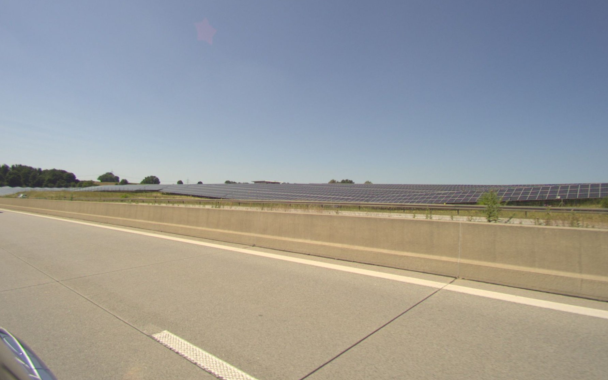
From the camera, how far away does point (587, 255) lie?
4670 millimetres

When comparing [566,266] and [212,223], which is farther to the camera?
[212,223]

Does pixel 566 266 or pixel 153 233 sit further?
pixel 153 233

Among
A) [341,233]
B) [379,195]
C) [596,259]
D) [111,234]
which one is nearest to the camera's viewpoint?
[596,259]

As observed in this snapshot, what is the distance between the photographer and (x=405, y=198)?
6196cm

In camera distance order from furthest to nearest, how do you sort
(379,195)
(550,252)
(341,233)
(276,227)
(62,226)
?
1. (379,195)
2. (62,226)
3. (276,227)
4. (341,233)
5. (550,252)

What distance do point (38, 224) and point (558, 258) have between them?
61.7 feet

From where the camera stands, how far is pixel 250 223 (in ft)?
29.7

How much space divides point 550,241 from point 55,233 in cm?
1438

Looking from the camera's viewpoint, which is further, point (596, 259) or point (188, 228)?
point (188, 228)

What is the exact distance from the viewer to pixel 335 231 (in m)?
7.26

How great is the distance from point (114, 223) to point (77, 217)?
4.83 m

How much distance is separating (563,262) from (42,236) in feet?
45.6

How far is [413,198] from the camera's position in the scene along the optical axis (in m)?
60.5

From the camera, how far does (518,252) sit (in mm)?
5187

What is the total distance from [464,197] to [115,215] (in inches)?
2055

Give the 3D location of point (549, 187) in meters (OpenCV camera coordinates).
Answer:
(34.73, -0.31, 49.14)

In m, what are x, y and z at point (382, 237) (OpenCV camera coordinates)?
(1.50, 0.88, 6.57)

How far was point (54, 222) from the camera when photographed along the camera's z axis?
16.7 meters

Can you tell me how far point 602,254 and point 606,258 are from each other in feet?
0.28

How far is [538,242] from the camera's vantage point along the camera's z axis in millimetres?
5044

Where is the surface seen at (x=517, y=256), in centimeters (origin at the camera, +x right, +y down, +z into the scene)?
(318, 96, 517)

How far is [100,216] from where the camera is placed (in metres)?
15.7
